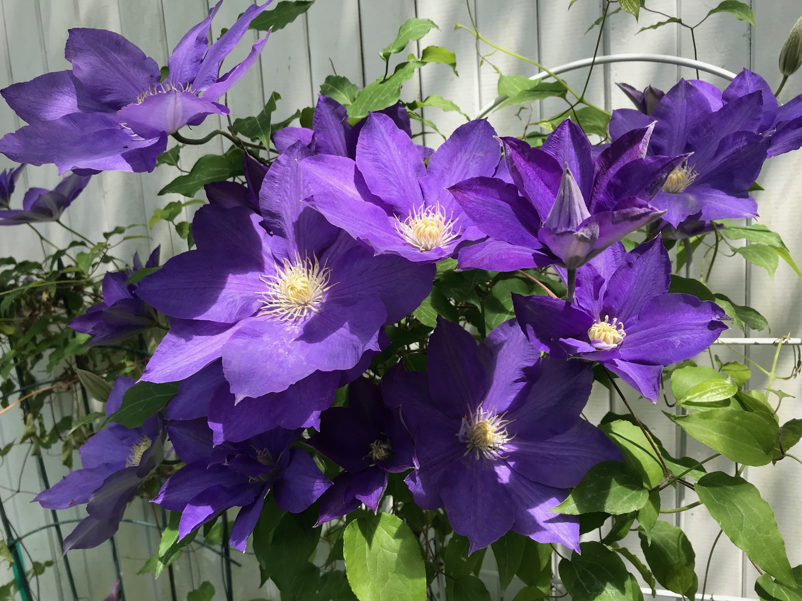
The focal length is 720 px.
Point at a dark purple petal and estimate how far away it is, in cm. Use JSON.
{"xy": [205, 285], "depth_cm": 36.8}
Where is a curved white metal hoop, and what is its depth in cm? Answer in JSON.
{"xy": [619, 59], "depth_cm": 53.4}
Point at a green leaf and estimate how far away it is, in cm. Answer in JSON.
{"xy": [746, 522], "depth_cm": 34.0}
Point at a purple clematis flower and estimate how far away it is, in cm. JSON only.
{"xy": [277, 294], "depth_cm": 37.5}
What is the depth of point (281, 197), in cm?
37.4
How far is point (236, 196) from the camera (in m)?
0.402
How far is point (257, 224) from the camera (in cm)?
38.4
